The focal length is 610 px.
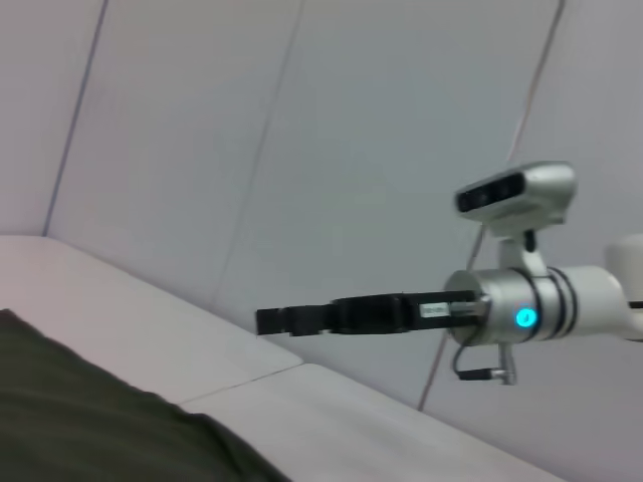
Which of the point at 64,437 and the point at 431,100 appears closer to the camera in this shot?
the point at 64,437

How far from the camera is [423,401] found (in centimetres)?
86.1

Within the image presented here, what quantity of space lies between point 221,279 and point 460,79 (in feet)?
1.586

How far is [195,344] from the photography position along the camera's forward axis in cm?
83.9

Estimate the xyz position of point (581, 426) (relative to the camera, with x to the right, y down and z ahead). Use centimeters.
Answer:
(33.7, 23.1, 78.2)

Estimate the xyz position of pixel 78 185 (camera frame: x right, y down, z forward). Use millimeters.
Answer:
(-435, -109, 1139)

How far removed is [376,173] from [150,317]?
1.281 feet

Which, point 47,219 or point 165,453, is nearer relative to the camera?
point 165,453

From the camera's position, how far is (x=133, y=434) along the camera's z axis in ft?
1.796

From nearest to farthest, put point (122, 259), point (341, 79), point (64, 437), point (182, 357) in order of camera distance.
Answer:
point (64, 437)
point (182, 357)
point (341, 79)
point (122, 259)

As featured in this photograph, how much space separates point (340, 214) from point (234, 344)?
24.8 cm

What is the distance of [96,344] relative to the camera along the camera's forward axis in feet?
2.391

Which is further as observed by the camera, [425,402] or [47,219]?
[47,219]

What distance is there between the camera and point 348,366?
91.3cm

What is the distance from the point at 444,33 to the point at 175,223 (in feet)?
1.729

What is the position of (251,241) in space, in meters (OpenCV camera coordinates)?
(-0.102, -0.005, 0.985)

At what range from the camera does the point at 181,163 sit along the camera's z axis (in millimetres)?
1040

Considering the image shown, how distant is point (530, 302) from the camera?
1.601 feet

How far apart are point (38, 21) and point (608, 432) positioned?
41.47 inches

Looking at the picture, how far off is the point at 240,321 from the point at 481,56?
53.9 centimetres

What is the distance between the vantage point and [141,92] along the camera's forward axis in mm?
1080

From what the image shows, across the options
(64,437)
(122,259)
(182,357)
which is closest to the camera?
(64,437)

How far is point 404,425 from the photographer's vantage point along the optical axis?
79.0 cm
